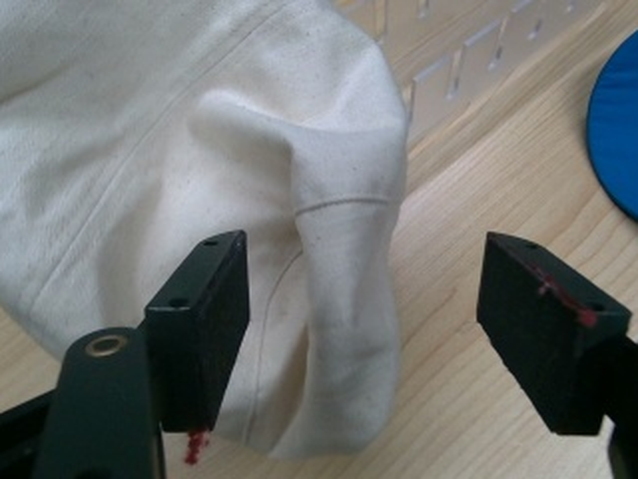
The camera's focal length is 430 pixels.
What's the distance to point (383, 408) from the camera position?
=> 0.145 meters
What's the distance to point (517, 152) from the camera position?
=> 0.280 meters
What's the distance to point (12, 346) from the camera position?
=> 0.249 meters
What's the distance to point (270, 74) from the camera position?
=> 0.163 meters
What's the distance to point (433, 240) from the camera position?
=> 0.259 meters
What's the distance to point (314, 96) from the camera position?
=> 0.160 meters
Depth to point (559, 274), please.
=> 0.080 meters
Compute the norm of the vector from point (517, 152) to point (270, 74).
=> 0.189 meters
